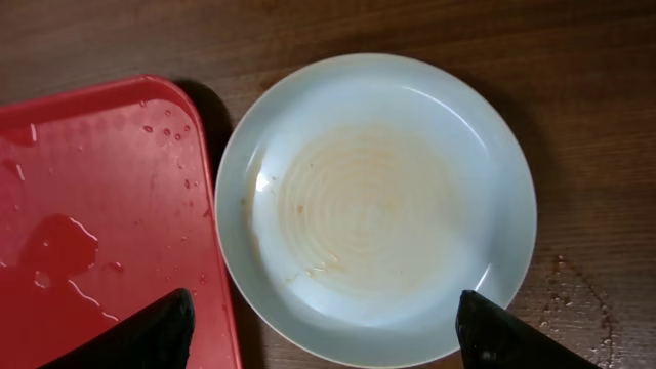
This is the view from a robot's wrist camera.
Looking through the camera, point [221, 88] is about 9.3 inches away.
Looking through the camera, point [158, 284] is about 10.2 inches away.
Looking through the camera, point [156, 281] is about 10.2 inches away.
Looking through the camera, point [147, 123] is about 9.8 inches away.
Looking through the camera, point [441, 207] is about 8.0 inches away.
